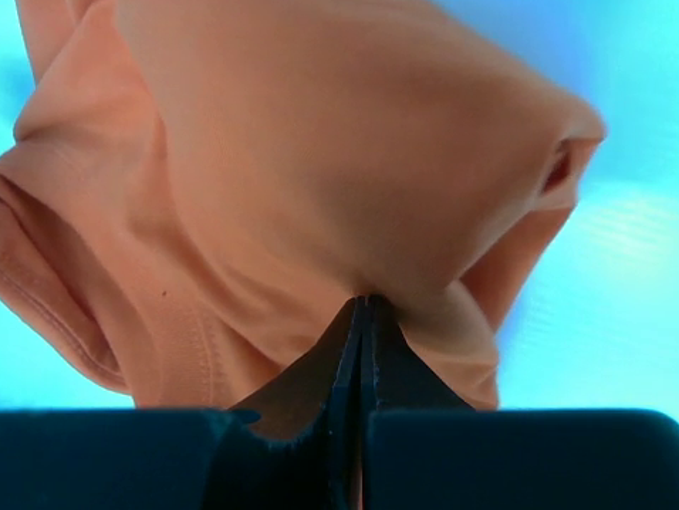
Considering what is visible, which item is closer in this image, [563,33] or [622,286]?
[563,33]

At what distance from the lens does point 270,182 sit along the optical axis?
6.21 inches

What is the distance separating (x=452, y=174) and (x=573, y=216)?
0.045m

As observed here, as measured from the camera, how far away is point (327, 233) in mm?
154

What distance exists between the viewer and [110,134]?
0.204 metres

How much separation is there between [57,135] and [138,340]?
0.082m

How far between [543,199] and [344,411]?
0.312ft

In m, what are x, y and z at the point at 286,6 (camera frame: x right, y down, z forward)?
(-0.014, -0.064, 0.144)

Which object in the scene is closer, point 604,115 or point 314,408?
point 314,408

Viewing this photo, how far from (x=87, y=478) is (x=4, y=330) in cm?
41.3

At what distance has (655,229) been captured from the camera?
0.148 meters

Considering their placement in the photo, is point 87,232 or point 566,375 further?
point 87,232

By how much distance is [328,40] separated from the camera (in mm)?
142

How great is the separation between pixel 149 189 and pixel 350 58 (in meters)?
0.091

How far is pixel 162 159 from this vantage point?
19.2 centimetres

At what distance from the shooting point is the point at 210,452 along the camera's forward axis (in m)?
0.034

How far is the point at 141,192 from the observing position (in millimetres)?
197

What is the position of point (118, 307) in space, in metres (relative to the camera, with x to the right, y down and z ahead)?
(-0.084, 0.020, 0.222)

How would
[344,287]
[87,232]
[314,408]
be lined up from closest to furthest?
[314,408] → [344,287] → [87,232]

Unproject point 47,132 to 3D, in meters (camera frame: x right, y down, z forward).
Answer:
(-0.109, -0.046, 0.217)

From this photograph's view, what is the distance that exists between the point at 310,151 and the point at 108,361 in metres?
0.128

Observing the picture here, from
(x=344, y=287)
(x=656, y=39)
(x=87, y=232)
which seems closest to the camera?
(x=656, y=39)

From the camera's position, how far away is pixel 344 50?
0.462 feet
